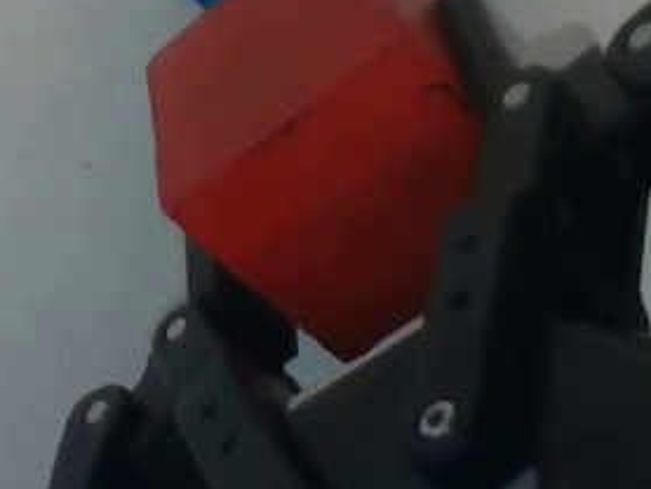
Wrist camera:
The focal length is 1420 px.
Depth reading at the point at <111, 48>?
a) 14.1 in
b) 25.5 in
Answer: a
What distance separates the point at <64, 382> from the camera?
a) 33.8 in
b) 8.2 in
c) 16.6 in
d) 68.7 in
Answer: c
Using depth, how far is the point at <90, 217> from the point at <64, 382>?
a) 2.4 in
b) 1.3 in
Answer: a
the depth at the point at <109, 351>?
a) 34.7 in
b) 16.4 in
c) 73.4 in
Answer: b
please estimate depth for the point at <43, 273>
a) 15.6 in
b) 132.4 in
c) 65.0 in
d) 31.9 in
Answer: a
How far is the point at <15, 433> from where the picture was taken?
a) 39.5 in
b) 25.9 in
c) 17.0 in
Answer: c
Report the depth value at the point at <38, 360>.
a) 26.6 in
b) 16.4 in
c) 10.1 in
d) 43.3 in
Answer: b
